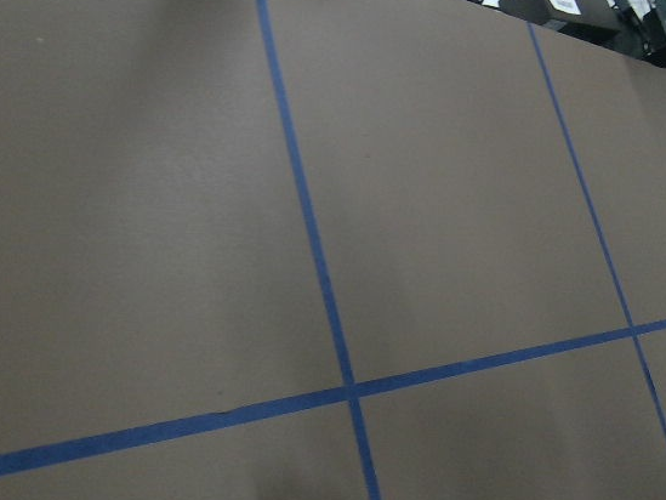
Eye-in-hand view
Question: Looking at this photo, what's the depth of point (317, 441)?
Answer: The depth is 0.374 metres.

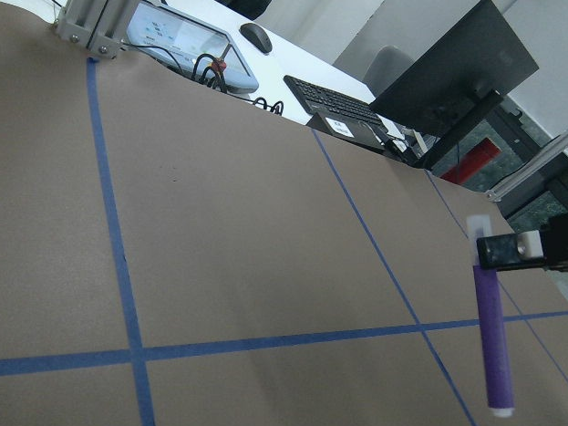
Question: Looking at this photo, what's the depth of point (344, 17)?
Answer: The depth is 2.269 metres.

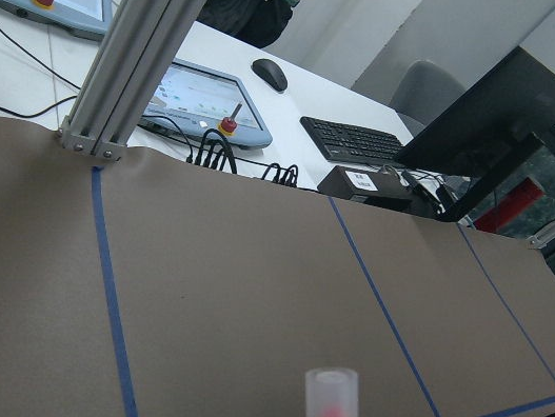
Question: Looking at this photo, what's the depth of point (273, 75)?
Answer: The depth is 1.266 metres.

